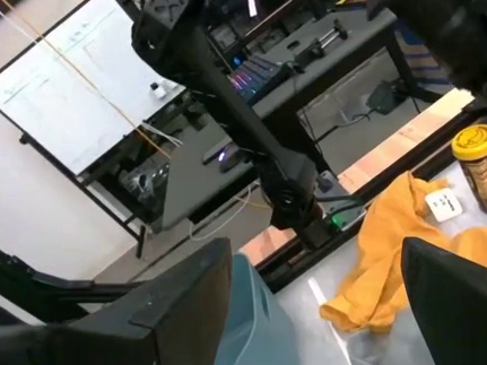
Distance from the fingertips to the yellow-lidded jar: 377 millimetres.
